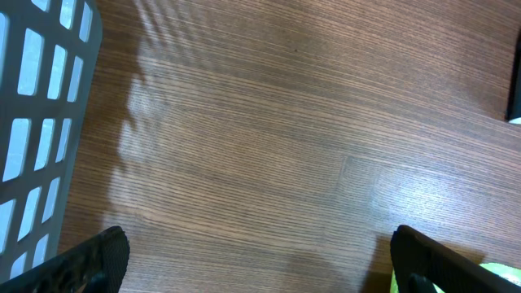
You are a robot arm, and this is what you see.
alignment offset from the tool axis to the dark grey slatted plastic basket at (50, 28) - 4.3 inches left, then 2.7 inches up
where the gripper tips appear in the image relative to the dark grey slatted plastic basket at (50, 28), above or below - below
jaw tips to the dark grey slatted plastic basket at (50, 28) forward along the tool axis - 3.1 inches
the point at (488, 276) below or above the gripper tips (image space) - below
